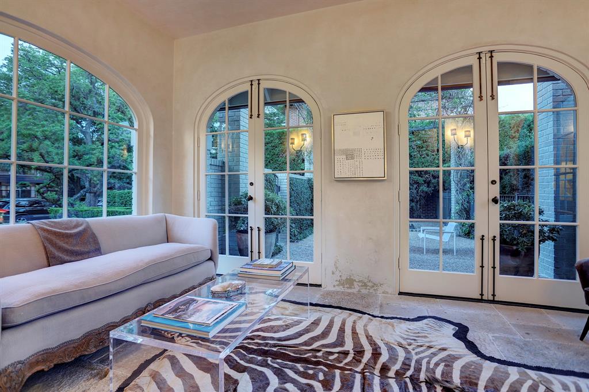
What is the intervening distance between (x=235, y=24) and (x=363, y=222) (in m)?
2.69

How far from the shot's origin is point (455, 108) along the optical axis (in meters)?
2.76

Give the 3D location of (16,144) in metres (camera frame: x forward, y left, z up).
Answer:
(2.22, 2.14, 0.40)

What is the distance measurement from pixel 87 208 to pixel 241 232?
153cm

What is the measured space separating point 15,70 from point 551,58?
14.5 ft

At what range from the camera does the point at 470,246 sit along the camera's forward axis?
269cm

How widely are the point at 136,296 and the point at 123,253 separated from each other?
502 mm

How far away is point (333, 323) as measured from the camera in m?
2.16

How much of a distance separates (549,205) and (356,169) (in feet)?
5.55

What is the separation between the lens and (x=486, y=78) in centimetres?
266

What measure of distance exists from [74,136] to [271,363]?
8.52 ft

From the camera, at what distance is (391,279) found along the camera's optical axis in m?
2.84

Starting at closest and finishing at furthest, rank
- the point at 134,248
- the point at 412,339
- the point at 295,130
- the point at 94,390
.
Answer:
the point at 94,390
the point at 412,339
the point at 134,248
the point at 295,130

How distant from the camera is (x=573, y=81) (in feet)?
8.16

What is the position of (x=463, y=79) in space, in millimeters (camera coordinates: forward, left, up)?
(2748, -1604, 1107)

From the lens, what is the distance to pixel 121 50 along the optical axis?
3.02 m

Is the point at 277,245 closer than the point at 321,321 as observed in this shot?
No

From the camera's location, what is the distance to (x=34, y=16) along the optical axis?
230cm

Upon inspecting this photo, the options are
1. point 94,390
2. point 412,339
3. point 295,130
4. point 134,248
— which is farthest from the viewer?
point 295,130

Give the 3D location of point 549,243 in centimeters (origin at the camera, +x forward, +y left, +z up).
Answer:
(253, -223, -42)

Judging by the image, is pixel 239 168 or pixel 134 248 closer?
pixel 134 248

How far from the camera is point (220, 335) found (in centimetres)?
118

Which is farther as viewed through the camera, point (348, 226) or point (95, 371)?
point (348, 226)
